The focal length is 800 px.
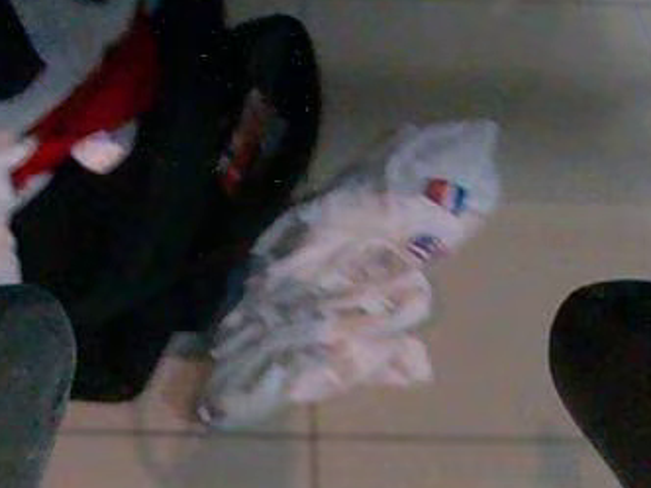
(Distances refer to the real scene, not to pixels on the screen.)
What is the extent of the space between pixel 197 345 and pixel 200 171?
0.167 m

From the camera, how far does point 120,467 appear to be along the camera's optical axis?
660mm

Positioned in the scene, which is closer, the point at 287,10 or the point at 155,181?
the point at 155,181

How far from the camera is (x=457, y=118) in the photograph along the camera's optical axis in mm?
877

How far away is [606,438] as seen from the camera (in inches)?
3.81

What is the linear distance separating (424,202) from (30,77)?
1.269ft

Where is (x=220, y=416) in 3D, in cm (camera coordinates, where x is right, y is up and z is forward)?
(-8.9, -14.6, 66.6)

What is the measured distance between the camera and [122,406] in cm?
68.8

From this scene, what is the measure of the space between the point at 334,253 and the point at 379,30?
336mm

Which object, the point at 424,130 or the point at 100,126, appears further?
the point at 424,130

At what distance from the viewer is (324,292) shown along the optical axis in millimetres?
704

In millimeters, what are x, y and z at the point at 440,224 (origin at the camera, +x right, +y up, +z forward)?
(110, 19, 782)

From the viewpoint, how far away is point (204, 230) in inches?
25.74

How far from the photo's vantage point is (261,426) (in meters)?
0.686

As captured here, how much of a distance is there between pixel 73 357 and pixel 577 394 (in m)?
0.064

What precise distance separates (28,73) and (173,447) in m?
0.330

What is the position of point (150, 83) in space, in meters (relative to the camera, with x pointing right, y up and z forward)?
(-0.145, 0.132, 0.646)

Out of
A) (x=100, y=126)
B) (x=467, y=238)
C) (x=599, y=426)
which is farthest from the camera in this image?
(x=467, y=238)

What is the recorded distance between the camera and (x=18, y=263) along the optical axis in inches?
20.92

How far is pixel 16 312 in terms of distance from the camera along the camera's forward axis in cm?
8.2

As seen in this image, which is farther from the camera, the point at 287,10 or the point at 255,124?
the point at 287,10

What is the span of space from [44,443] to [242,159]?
0.609 metres

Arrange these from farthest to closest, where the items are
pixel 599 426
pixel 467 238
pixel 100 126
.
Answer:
1. pixel 467 238
2. pixel 100 126
3. pixel 599 426
